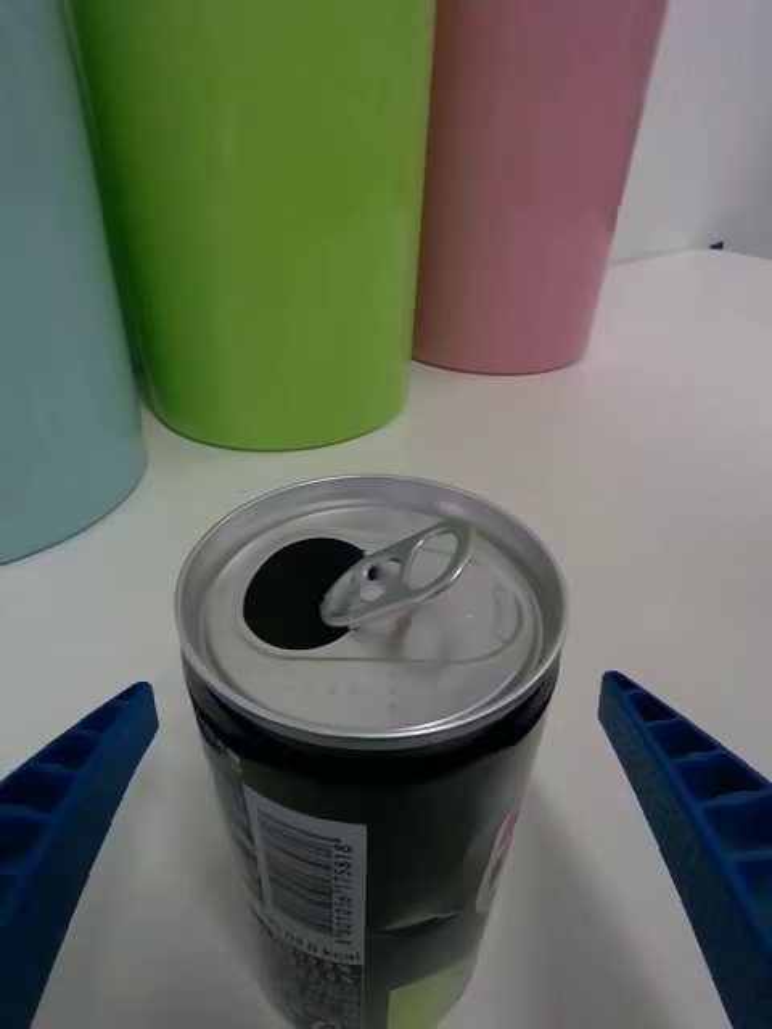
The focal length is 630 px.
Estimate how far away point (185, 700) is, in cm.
19.8
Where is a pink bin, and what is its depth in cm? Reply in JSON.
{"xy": [531, 137], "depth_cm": 33.1}
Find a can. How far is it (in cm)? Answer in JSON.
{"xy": [370, 709], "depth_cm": 7.3}
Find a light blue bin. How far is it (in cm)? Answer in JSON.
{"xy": [71, 434], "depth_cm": 24.7}
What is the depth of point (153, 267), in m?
0.280
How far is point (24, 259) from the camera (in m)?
0.210
